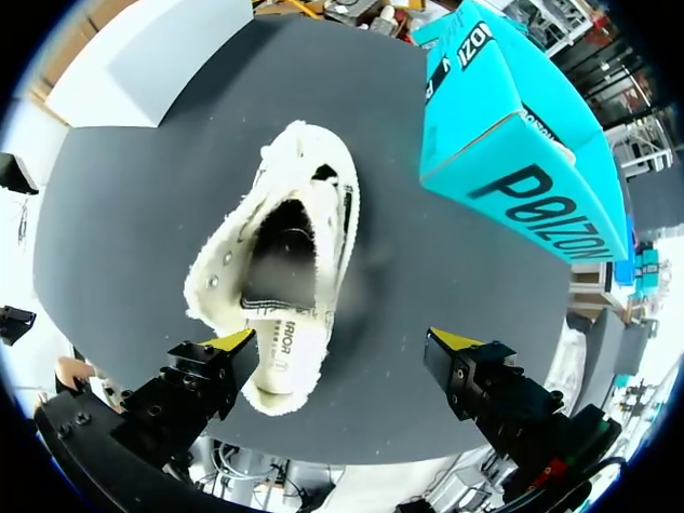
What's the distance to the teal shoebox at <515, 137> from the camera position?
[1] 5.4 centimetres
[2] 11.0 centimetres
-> 2
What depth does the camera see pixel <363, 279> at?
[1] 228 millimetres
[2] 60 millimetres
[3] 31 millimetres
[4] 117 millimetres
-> 1
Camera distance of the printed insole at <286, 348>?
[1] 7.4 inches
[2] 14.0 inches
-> 1
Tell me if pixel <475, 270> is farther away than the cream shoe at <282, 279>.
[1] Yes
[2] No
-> 1
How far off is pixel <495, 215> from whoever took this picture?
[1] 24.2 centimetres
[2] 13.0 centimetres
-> 1
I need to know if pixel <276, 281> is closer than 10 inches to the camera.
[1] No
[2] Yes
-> 2
